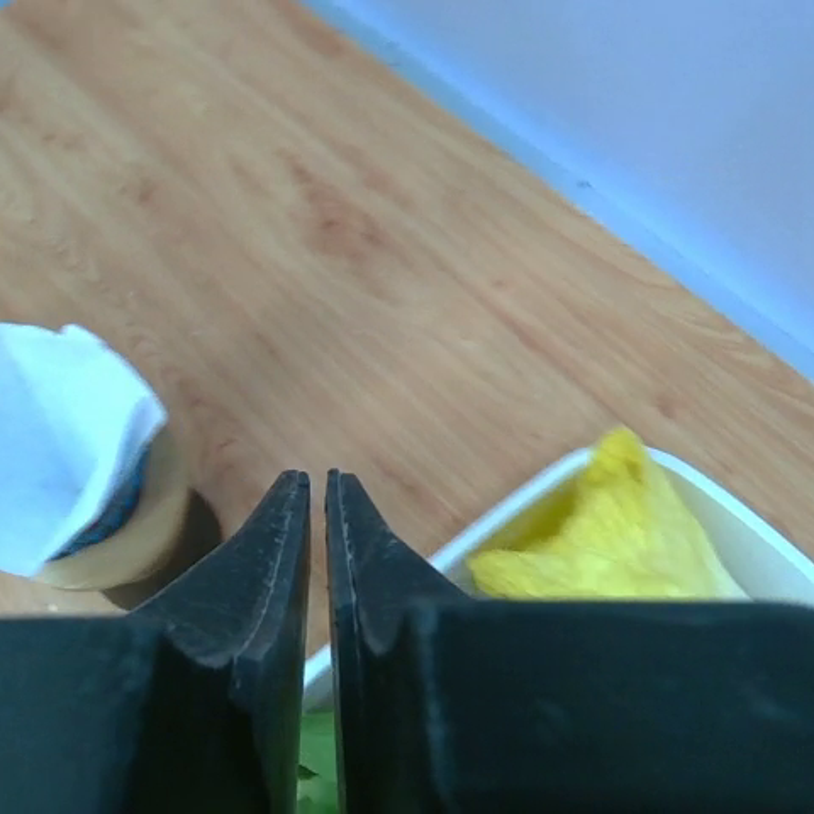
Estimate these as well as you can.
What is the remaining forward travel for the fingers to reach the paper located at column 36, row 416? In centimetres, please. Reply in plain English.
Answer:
To be level with the paper located at column 36, row 416, the gripper must still advance 12.7 centimetres.
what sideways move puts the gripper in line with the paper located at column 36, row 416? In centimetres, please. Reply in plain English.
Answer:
The left/right gap between the gripper fingers and the paper located at column 36, row 416 measures 12.6 centimetres to the left.
